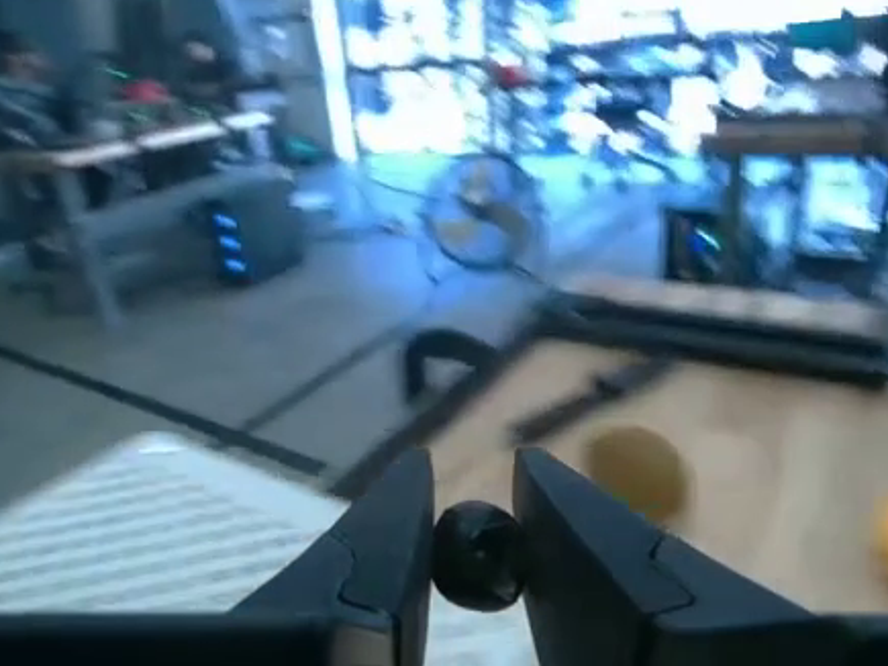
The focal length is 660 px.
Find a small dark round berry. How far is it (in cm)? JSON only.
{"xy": [474, 558], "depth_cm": 9.4}
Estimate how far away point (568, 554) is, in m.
0.07
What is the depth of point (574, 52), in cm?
417.2
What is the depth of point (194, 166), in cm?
387.2
